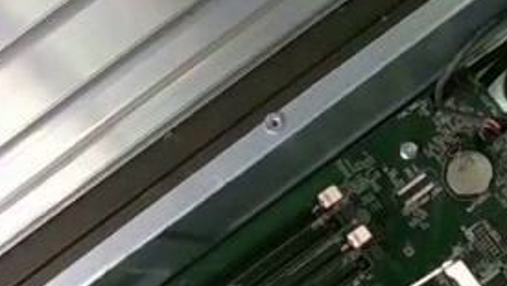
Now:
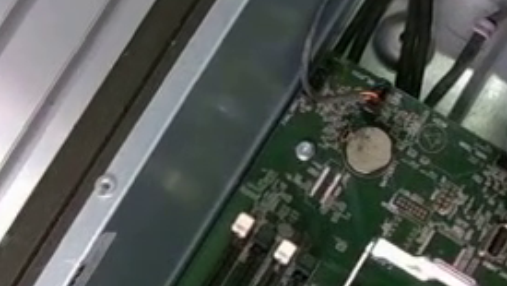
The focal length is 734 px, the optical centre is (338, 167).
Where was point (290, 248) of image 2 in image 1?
[365, 234]
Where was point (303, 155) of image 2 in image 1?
[405, 154]
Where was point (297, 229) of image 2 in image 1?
[374, 219]
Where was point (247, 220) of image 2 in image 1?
[336, 193]
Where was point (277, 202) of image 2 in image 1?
[365, 187]
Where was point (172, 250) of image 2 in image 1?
[260, 194]
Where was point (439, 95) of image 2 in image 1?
out of view
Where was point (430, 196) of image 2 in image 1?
out of view
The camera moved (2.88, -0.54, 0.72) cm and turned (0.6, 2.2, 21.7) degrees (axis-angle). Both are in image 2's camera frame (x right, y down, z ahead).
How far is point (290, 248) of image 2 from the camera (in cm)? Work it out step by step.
Same point in image 1: (365, 234)
Lens distortion: small
Without the rotation = (365, 234) rotated by (-0.6, -2.2, -21.7) degrees = (362, 232)
Parallax in x = 362 - 290 = 72 px
Pixels from centre = 362 - 338 = 24 px
Depth = (focal length · move right - pixels from centre · move ahead) / parallax = (734 · 2.88 - 24 · 0.72) / 72 = (2113.92 - 17.28) / 72 = 2096.64 / 72 = 29.1 cm
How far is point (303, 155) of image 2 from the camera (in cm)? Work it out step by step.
Same point in image 1: (405, 154)
Lens distortion: small
Without the rotation = (405, 154) rotated by (-0.6, -2.2, -21.7) degrees = (369, 143)
Parallax in x = 369 - 303 = 66 px
Pixels from centre = 369 - 338 = 31 px
Depth = (focal length · move right - pixels from centre · move ahead) / parallax = (734 · 2.88 - 31 · 0.72) / 66 = (2113.92 - 22.32) / 66 = 2091.6 / 66 = 31.7 cm
